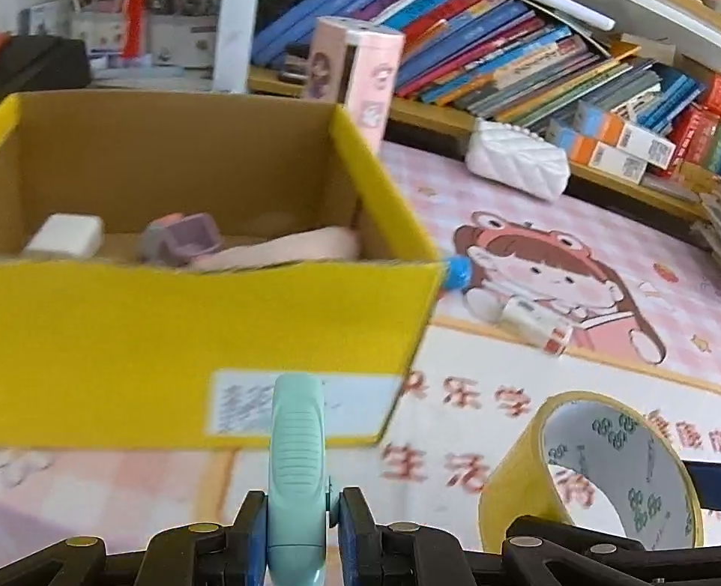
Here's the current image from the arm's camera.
Estimate the distance from the camera to point <457, 177>.
Answer:
65.2 centimeters
distance from camera to point <326, 252>?
Answer:
29.6 centimeters
Depth reading at point <626, 78>?
Answer:
70.2 centimeters
Please report the distance between the lens and point <459, 250>.
Answer:
50.0 centimeters
